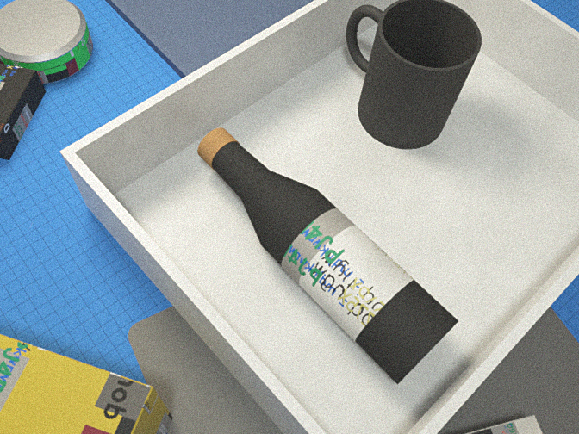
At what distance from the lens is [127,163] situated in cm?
44.8

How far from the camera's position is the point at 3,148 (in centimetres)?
46.8

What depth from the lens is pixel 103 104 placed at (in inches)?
20.36

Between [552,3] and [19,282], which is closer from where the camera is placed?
[19,282]

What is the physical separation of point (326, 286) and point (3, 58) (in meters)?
0.35

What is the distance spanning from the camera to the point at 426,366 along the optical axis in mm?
411

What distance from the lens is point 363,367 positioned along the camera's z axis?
0.41 m

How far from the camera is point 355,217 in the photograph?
46.8cm

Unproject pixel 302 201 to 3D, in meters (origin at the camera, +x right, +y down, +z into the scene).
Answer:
(0.010, -0.011, 0.403)

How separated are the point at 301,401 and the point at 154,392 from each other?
11.9 cm

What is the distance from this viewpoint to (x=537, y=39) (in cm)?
51.6

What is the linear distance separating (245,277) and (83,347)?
126 millimetres

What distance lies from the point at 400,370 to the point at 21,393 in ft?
0.73

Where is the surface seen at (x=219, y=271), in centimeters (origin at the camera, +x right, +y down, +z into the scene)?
(-5.4, 4.2, 43.8)

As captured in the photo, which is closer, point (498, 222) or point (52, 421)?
point (52, 421)

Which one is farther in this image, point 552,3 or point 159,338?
point 552,3

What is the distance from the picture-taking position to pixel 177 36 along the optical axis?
56.0cm

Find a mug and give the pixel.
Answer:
[404, 87]

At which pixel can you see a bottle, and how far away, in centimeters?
(333, 260), 38.4 centimeters

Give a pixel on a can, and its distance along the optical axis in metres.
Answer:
(41, 38), 0.505 metres
